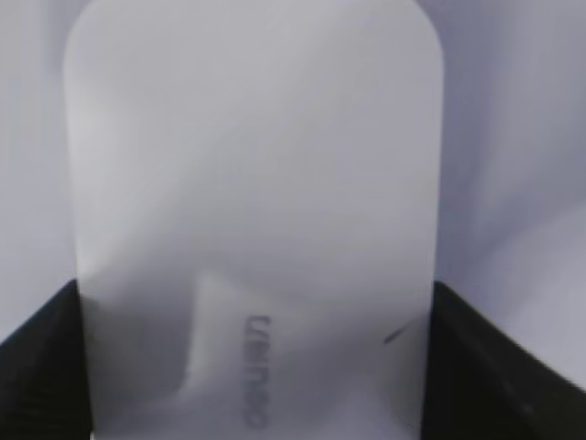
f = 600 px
If I'm looking through this camera, how far away is the spot at pixel [264, 234]? Use inches.
3.8 in

For my depth test, please say which of the spot at pixel [41, 217] and the spot at pixel [401, 189] is the farther object.
the spot at pixel [41, 217]

What's the range from the camera to the spot at pixel [5, 203]? Use inches.
5.5 in

Tell me the distance from the viewpoint to the spot at pixel [187, 19]. Use inches.
3.5 in

camera to the spot at pixel [191, 339] distance pls
Use inches.
4.0 in

